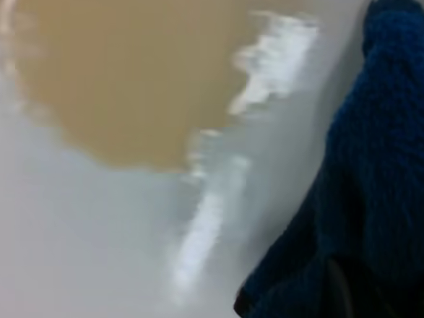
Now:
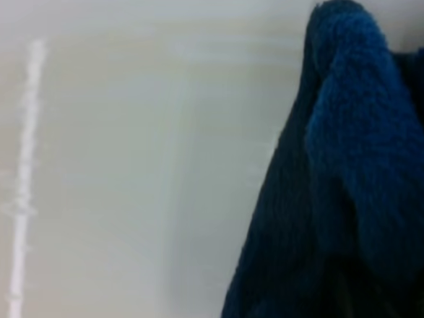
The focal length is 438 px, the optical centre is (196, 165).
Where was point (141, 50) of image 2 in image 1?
out of view
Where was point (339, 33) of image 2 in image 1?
moved
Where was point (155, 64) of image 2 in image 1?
out of view
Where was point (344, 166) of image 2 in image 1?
moved
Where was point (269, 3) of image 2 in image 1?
out of view
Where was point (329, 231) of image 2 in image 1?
moved
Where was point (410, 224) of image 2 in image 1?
moved
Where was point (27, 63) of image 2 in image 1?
out of view
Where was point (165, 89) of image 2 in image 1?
out of view
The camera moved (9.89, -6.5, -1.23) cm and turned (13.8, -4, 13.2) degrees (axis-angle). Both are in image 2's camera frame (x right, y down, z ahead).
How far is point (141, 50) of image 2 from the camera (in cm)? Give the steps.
In image 1: out of view, so can't triangulate
Depth by eye ≈ 13.1 cm
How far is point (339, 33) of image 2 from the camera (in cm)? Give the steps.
In image 1: it moved, so can't triangulate
Depth by eye ≈ 11.9 cm
